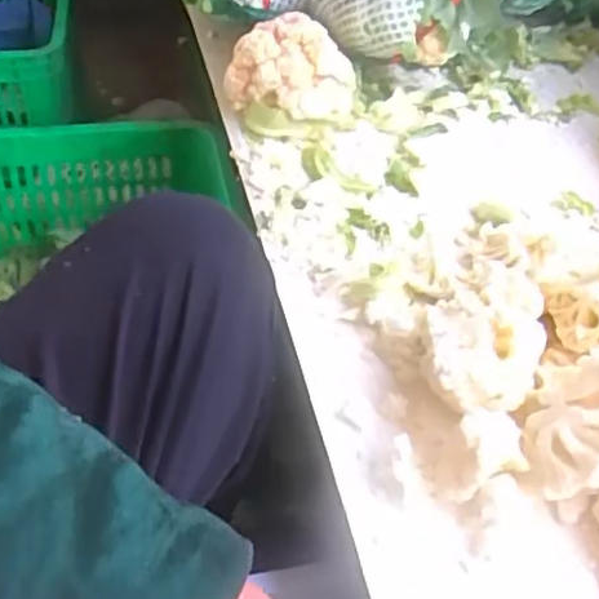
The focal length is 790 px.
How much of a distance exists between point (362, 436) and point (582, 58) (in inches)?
24.38

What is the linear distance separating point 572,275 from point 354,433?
0.199 metres

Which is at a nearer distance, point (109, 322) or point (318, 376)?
point (109, 322)

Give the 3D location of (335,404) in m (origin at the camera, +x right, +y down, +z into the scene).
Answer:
(0.026, 0.075, 0.585)

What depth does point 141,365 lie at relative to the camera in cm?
48.5

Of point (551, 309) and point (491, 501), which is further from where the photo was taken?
point (551, 309)

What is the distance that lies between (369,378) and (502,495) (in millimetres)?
124

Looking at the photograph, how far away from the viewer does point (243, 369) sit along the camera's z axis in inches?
20.90

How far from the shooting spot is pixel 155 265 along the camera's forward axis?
48.0 centimetres

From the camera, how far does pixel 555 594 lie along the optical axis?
51.1cm

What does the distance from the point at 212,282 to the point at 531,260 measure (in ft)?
0.931

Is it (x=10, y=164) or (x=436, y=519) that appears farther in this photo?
(x=10, y=164)

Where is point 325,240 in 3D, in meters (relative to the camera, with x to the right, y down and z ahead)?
(0.023, -0.051, 0.680)

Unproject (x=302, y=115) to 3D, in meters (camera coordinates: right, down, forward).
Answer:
(0.003, -0.182, 0.771)

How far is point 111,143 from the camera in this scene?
89.7 centimetres

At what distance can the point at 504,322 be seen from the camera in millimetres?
566

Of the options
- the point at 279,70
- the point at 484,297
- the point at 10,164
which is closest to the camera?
the point at 484,297

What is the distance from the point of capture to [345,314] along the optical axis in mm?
638

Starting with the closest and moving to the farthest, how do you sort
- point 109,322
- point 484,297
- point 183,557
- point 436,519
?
point 183,557
point 109,322
point 436,519
point 484,297

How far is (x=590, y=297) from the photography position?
571 mm

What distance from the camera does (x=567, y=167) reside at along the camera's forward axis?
790 millimetres

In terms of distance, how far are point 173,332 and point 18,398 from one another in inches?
4.93

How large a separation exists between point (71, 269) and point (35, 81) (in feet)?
2.102
